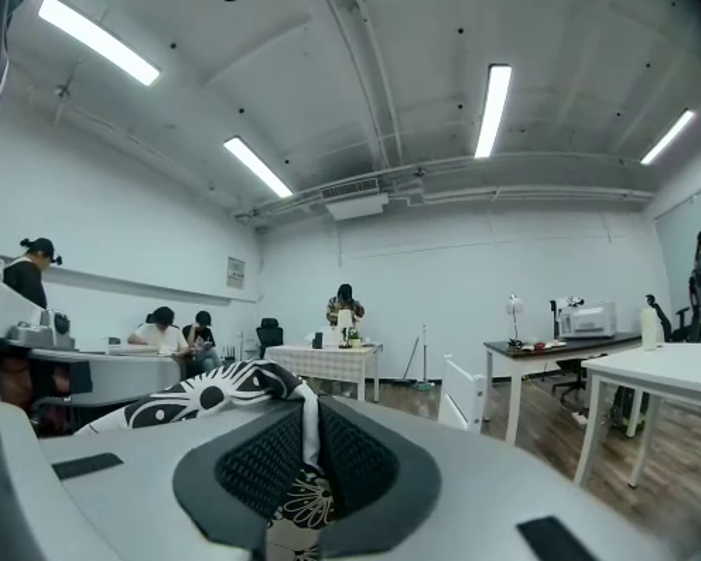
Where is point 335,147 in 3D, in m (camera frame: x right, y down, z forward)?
(-0.165, -1.939, 2.811)

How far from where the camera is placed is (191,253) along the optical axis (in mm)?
2633

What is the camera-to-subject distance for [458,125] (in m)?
2.61

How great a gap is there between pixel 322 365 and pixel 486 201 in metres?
3.69

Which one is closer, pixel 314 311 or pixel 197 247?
pixel 197 247

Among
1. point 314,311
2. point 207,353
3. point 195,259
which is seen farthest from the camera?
point 314,311

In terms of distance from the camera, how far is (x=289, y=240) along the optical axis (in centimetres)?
415.8

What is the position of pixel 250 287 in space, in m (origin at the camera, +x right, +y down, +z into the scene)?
(-1.960, 0.136, 3.869)

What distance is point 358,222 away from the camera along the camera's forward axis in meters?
3.85

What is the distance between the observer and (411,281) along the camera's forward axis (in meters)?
3.42

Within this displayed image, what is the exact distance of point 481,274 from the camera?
10.333 feet

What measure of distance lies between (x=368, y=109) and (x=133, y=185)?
3.15m

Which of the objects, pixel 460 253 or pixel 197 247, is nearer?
pixel 197 247

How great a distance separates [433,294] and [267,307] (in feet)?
10.03

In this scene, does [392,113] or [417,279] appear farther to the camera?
[417,279]

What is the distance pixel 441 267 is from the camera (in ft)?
10.95

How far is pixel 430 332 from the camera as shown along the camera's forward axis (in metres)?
3.20

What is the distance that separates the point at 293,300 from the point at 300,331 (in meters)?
0.61

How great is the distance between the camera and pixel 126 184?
1626 millimetres

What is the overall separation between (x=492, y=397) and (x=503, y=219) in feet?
8.90

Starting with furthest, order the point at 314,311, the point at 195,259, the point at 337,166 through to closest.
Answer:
the point at 314,311, the point at 337,166, the point at 195,259

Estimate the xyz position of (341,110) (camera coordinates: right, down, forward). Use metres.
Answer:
(-0.043, -2.089, 2.229)

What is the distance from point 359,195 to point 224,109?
219.6cm
